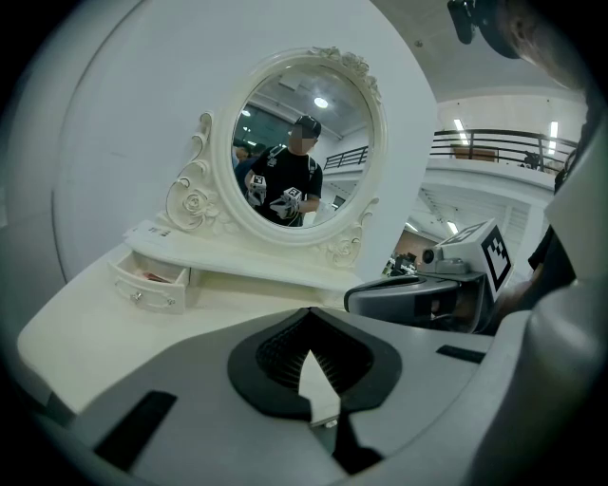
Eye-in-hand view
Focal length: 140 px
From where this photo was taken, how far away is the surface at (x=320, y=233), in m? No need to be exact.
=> 0.48m
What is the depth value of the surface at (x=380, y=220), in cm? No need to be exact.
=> 58cm
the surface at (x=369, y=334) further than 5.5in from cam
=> nope
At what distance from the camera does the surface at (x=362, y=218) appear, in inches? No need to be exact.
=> 20in
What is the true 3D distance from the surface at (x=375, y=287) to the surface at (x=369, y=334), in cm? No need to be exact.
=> 8cm
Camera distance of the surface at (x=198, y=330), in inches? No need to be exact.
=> 8in
